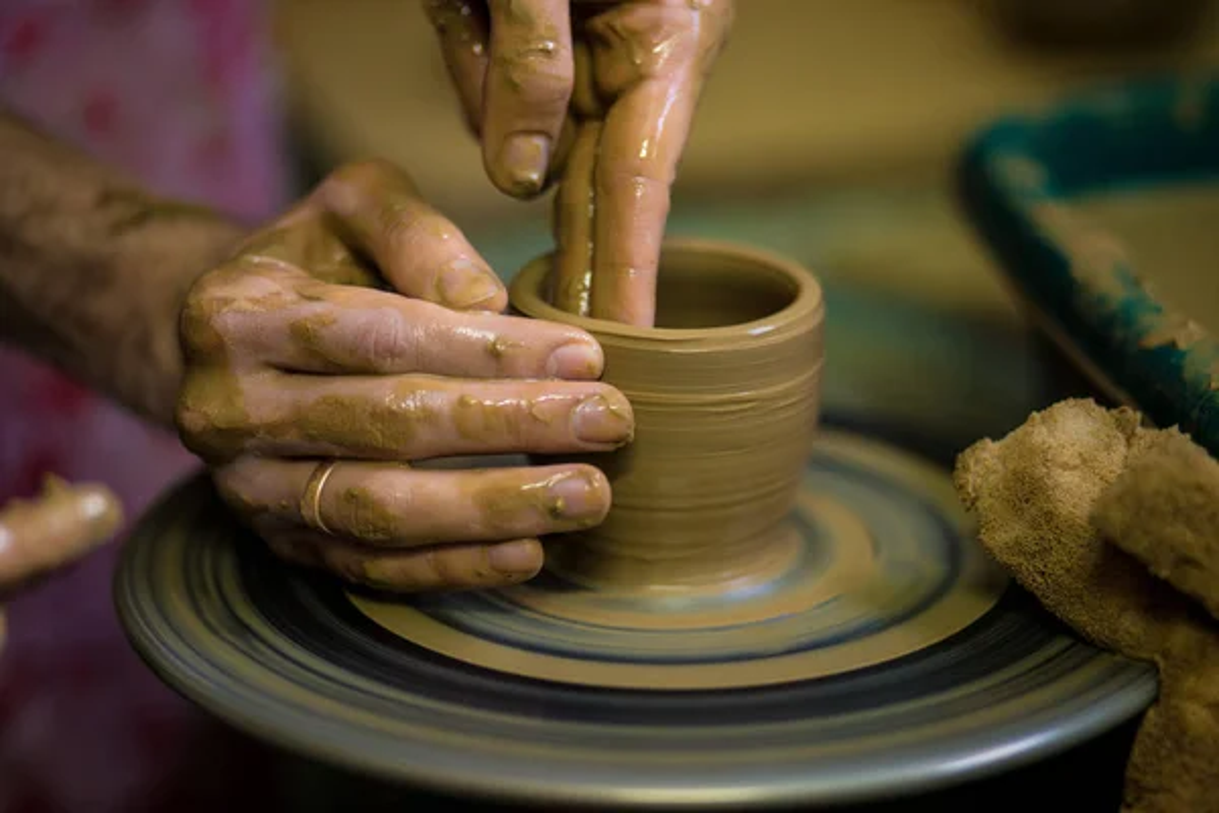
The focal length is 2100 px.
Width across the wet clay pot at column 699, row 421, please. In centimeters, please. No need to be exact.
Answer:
Close to 9 centimeters.
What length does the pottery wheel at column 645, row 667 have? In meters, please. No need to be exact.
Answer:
0.25 meters, roughly.
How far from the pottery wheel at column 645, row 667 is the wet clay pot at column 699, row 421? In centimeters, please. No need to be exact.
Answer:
Straight line: 7 centimeters.
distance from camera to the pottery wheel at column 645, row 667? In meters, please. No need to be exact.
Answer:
I'd estimate 0.53 meters.
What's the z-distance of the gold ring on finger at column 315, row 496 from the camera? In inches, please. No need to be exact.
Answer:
I'd say 21 inches.
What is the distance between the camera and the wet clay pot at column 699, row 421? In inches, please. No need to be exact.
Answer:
21 inches from the camera.
